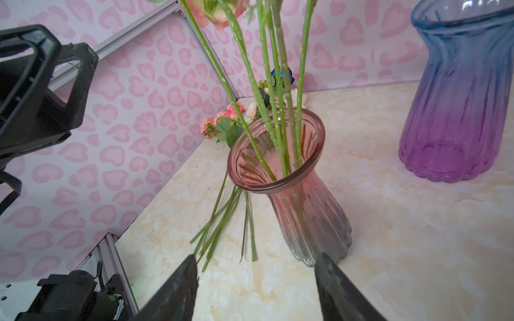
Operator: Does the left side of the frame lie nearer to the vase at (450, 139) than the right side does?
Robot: No.
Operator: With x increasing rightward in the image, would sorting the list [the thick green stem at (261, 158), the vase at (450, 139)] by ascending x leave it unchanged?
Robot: Yes.
